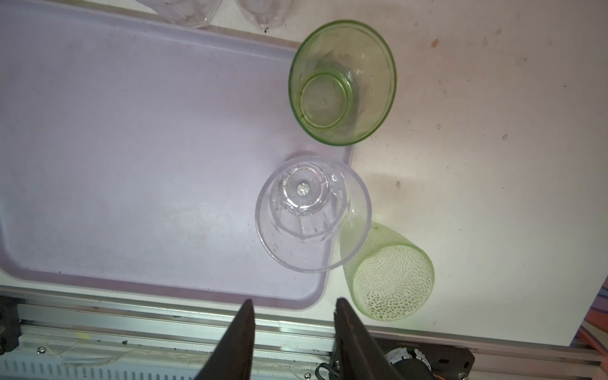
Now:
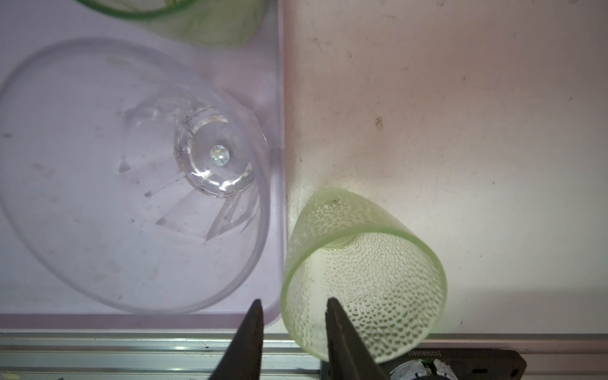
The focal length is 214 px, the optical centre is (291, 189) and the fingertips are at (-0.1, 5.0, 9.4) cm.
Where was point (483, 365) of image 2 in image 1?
[446, 356]
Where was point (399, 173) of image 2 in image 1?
[406, 215]
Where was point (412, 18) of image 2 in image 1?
[423, 133]
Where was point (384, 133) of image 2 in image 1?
[400, 190]
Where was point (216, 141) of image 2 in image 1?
[303, 181]
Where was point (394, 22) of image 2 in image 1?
[413, 133]
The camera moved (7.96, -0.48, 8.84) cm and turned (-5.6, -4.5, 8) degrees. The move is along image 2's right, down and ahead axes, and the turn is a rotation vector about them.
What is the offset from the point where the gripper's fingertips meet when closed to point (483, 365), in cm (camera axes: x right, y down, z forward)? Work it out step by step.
Same point in image 1: (446, 356)
Lens distortion: small
Without the rotation = (446, 356) rotated by (5.6, 4.5, -8) degrees = (483, 310)
Disparity in y = 310 − 365 = -55 px
Pixels from centre = 310 − 189 = 121 px
Depth = (focal length × move down − pixels from centre × move ahead) / disparity = (214 × (-0.48) − 121 × 8.84) / (-55) = (-102.72 − 1069.64) / (-55) = -1172.36 / (-55) = 21.3 cm
Right of the camera ≈ 19.3 cm
Down from the camera ≈ 16.4 cm
From the fingertips = (right, down, depth) − fingertips = (19.3, 16.4, 21.3) − (-0.1, 5.0, 9.4) = (19.4, 11.4, 11.9) cm
Would closing now pinch that exact spot? no
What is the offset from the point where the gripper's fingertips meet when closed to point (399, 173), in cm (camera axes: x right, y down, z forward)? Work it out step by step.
Same point in image 1: (406, 215)
Lens distortion: small
Without the rotation = (406, 215) rotated by (5.6, 4.5, -8) degrees = (429, 177)
Disparity in x = 429 − 399 = 30 px
Pixels from centre = 429 − 291 = 138 px
Depth = (focal length × move right − pixels from centre × move ahead) / disparity = (214 × 7.96 − 138 × 8.84) / 30 = (1703.44 − 1219.92) / 30 = 483.52 / 30 = 16.1 cm
Right of the camera ≈ 8.3 cm
Down from the camera ≈ -1.1 cm
From the fingertips = (right, down, depth) − fingertips = (8.3, -1.1, 16.1) − (-0.1, 5.0, 9.4) = (8.4, -6.1, 6.7) cm
Would closing now pinch that exact spot? no
